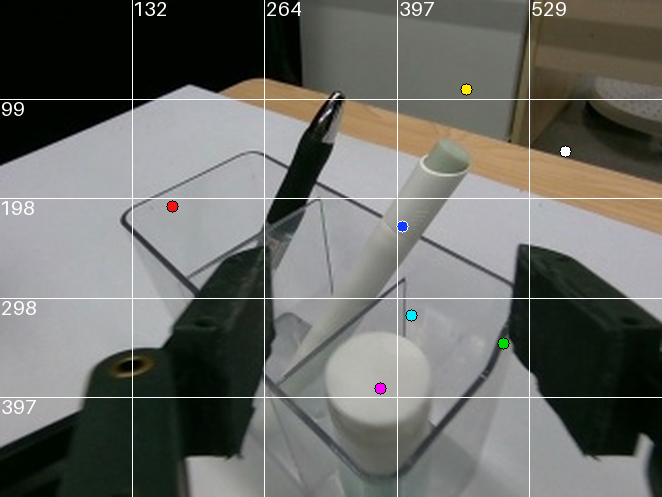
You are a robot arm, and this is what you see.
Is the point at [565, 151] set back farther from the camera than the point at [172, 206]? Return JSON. {"estimate": true}
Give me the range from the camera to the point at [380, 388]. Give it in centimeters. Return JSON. {"estimate_cm": 10.1}
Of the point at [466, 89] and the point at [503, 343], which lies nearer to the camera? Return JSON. {"estimate": "point at [503, 343]"}
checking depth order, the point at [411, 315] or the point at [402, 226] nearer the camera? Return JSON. {"estimate": "point at [402, 226]"}
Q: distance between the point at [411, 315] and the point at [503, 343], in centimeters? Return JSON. {"estimate_cm": 5.7}
